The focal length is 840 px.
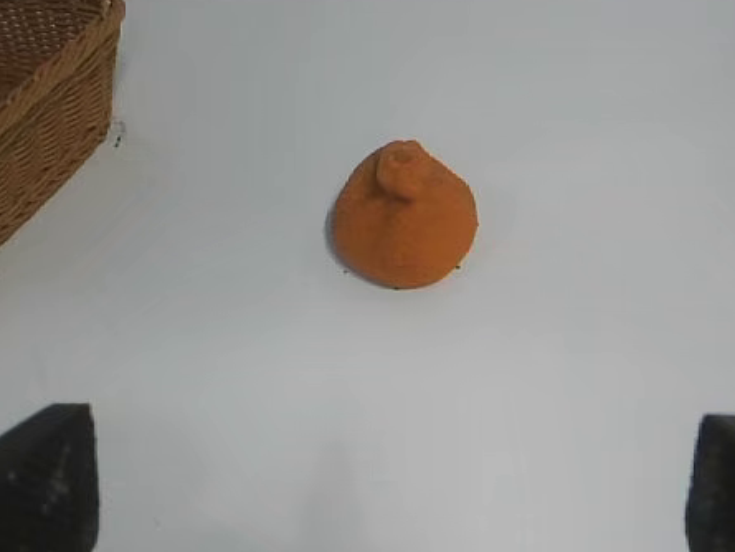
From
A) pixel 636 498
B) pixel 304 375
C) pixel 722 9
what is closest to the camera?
pixel 636 498

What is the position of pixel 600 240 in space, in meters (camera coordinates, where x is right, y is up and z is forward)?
(0.133, 0.020, 0.481)

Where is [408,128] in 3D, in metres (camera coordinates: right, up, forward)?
(0.028, 0.099, 0.561)

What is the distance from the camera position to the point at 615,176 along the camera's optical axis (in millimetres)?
517

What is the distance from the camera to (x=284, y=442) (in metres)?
0.409

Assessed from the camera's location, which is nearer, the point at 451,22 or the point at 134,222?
the point at 134,222

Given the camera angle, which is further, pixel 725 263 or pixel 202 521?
pixel 725 263

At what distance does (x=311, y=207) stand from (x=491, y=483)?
0.209 m

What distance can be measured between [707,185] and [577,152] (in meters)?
0.081

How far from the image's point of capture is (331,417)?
41.6 centimetres

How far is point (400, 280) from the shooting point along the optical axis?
461 mm

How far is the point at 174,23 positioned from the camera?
0.667 meters

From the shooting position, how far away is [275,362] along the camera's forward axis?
44.0 centimetres

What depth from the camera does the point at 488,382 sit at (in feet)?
1.386

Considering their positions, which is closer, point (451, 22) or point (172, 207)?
point (172, 207)

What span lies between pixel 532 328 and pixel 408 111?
0.655 feet

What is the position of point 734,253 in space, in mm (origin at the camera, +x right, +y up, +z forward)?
(204, 12, 467)

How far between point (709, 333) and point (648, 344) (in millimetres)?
33

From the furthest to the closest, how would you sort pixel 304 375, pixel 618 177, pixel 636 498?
pixel 618 177
pixel 304 375
pixel 636 498

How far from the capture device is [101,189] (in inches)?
21.31

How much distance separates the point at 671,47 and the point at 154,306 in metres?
0.403

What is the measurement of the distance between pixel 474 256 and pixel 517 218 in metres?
0.040

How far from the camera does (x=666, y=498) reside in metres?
0.375
